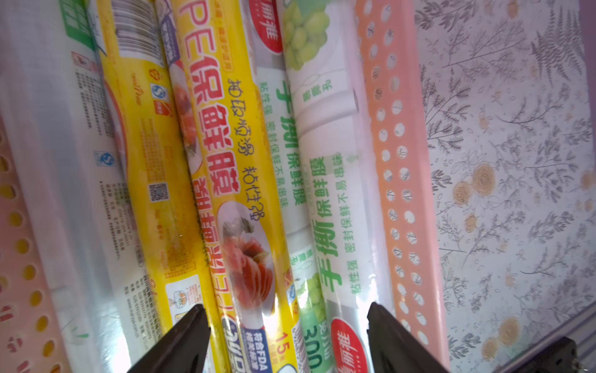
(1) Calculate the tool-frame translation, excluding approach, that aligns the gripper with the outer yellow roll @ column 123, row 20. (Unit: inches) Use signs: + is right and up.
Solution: [-3.9, 4.6]
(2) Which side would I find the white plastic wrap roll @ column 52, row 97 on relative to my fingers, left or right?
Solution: left
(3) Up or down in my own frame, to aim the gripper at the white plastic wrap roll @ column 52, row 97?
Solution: up
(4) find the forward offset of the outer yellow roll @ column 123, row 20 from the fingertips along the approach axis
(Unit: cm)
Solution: 8.9
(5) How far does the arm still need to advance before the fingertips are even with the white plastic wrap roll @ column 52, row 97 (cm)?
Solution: 5.9
